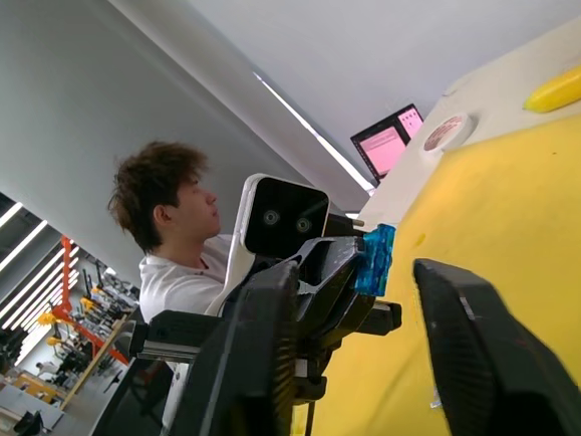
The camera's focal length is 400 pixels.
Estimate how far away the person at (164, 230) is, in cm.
90.6
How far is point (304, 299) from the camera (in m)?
0.143
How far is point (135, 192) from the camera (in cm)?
86.9
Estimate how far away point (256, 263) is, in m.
0.218
